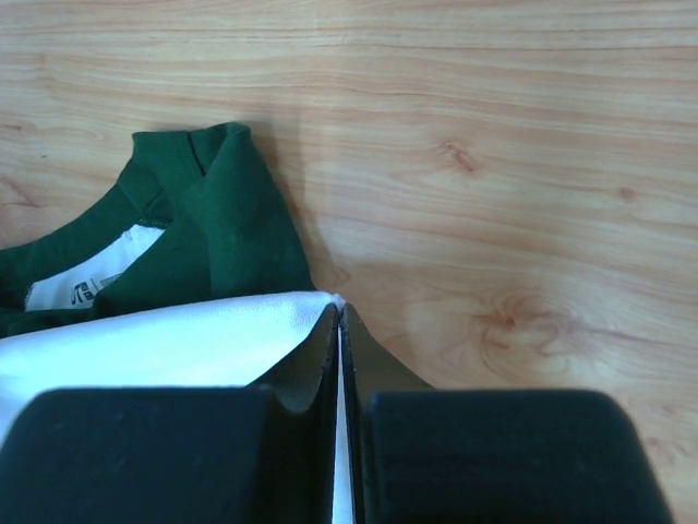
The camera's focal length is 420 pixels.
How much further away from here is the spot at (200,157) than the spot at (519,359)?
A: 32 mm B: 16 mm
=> A
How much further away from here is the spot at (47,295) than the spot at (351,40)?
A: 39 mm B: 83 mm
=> B
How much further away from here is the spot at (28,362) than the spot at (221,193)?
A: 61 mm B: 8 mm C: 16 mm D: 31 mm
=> D
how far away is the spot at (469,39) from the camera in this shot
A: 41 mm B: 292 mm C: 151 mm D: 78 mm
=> C
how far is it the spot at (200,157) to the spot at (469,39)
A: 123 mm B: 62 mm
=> A
